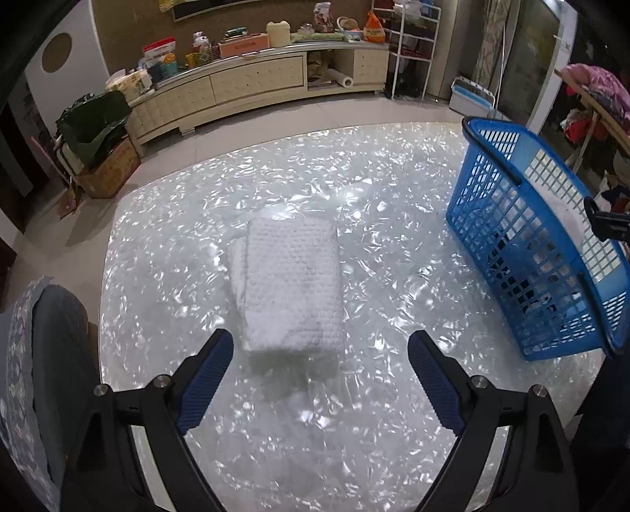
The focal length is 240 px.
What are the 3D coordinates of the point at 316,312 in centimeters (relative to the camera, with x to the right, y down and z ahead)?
(-0.2, 3.8, 18.5)

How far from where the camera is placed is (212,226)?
0.270m

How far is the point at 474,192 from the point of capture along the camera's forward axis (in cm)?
20.0

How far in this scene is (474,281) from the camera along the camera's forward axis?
0.233m

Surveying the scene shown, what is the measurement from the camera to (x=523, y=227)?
148 millimetres

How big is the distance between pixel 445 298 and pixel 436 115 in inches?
65.98

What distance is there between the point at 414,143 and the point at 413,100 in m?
1.556

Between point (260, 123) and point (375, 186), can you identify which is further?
point (260, 123)

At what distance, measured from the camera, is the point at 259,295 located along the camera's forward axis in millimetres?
185

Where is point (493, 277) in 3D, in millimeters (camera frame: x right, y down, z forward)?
(192, 15, 215)

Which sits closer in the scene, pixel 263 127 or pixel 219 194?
pixel 219 194

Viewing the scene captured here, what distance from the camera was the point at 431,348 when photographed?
0.294ft

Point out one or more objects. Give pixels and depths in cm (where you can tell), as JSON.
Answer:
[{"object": "shimmering table", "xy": [377, 243], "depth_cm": 25.6}, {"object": "towel", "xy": [563, 215]}]

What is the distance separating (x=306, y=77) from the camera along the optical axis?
3.769 feet

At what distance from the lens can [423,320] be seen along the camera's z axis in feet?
0.704

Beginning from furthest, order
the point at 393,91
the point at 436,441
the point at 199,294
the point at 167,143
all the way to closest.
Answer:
the point at 393,91, the point at 167,143, the point at 199,294, the point at 436,441

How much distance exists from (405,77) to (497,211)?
1873mm
